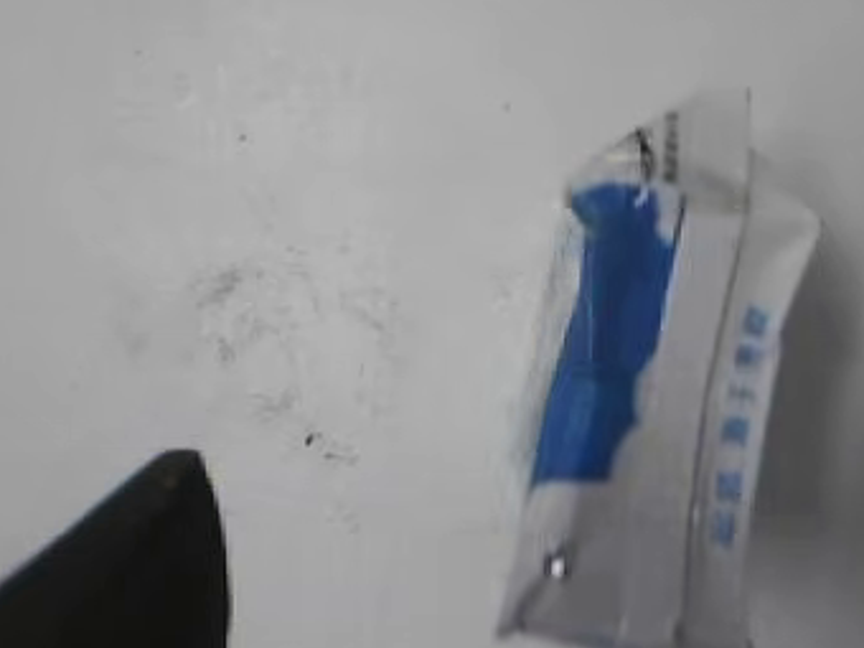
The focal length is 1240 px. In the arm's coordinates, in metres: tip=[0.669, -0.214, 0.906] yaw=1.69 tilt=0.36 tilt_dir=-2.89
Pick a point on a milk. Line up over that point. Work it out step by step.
Milk: at (649, 392)
Going straight down, the gripper lands at: (576, 451)
Gap right in the picture ≈ 0.010 m
Gap up in the picture ≈ 0.008 m
Picture right, in the arm's axes = (cos(yaw), sin(yaw)) = (cos(1.69), sin(1.69)) = (-0.119, 0.993)
Picture up, in the arm's axes = (-sin(yaw), cos(yaw)) = (-0.993, -0.119)
Move = gap right · picture right + gap up · picture up = 0.010 · (-0.119, 0.993) + 0.008 · (-0.993, -0.119) = (-0.009, 0.009) m
Goal = tip + move = (0.669, -0.214) + (-0.009, 0.009) = (0.660, -0.205) m
Length of the move = √((-0.009)² + 0.009²) = 0.013 m
Lined up before moving (within 0.02 m)? 0.013 < 0.02, so yes
